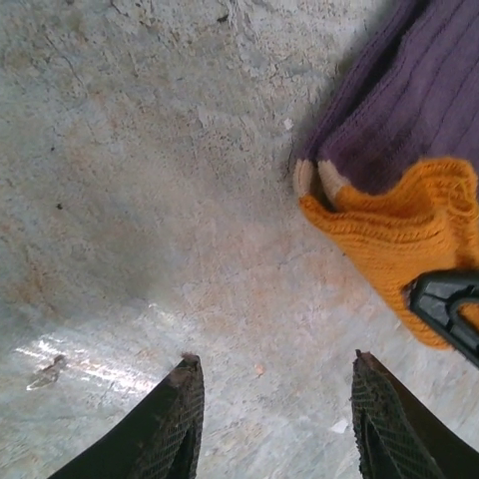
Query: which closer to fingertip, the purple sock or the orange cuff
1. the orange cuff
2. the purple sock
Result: 1. the orange cuff
